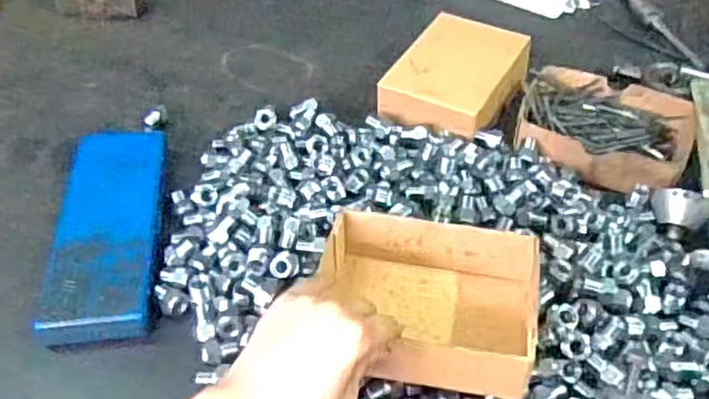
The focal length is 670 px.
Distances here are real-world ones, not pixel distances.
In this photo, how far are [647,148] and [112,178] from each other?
55.1 centimetres

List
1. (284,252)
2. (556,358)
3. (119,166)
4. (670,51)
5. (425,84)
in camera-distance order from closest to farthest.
(556,358)
(284,252)
(119,166)
(425,84)
(670,51)

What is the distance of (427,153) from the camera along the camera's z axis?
682mm

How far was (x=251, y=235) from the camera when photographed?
24.27 inches

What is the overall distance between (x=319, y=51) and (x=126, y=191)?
34.2cm

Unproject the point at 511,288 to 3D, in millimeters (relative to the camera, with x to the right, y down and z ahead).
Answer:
(124, 71, 533)

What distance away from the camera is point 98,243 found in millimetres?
593

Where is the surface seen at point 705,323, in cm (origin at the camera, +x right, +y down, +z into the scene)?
(29.1, 10.2, 55.7)

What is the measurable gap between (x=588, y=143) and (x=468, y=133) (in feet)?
0.420

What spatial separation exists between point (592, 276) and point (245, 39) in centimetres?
56.3

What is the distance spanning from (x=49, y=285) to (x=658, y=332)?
504 mm

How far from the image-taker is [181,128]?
30.00 inches

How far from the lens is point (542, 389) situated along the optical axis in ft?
1.666

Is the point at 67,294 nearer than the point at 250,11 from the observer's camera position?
Yes

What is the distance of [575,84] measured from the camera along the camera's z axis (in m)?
0.755

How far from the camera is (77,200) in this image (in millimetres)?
629

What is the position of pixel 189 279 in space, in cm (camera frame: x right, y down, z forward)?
(-14.2, 6.9, 58.0)

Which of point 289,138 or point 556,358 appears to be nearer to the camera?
point 556,358

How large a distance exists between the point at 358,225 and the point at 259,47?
44.0cm

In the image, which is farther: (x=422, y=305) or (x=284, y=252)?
(x=284, y=252)

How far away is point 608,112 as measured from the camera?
739mm

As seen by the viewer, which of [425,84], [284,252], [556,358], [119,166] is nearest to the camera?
[556,358]

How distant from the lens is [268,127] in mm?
731
